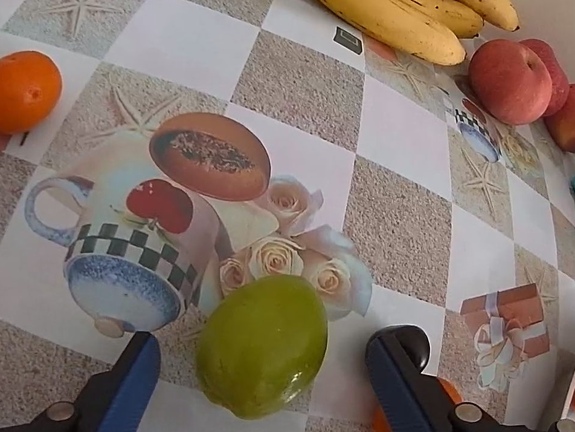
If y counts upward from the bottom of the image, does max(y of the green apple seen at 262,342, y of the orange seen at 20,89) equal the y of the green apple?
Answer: no
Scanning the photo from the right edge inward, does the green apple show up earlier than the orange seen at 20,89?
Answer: yes
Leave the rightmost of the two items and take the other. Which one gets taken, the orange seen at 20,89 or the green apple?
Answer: the orange
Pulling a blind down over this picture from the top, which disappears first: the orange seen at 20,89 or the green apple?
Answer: the orange
